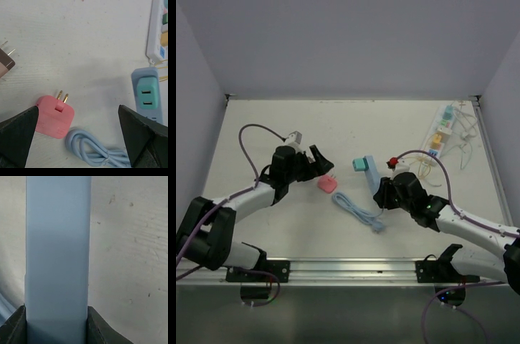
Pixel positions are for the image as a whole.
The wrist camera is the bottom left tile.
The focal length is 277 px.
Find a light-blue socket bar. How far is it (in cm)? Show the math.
Location: (58, 212)
Opposite edges: (26, 240), (89, 241)
Apparent size = sqrt((89 - 26)^2 + (241 - 240)^2) = 63 px
Physical size: about 2.6 cm
Depth = focal length * physical size / apparent size = 277 * 2.6 / 63 = 11.4 cm
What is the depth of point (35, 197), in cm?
11.1
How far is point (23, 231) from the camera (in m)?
0.232
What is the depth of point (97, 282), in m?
0.213
